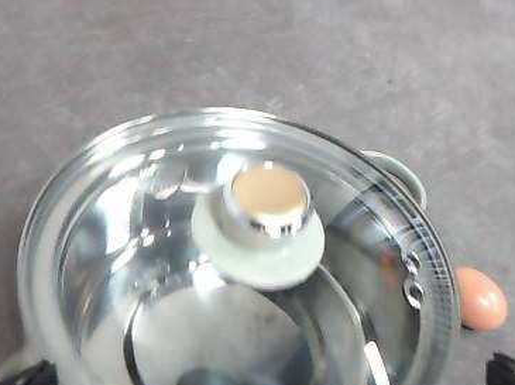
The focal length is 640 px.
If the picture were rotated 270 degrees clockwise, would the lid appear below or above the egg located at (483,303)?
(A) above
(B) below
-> B
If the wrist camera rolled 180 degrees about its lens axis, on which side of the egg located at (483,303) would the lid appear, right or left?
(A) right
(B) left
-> A
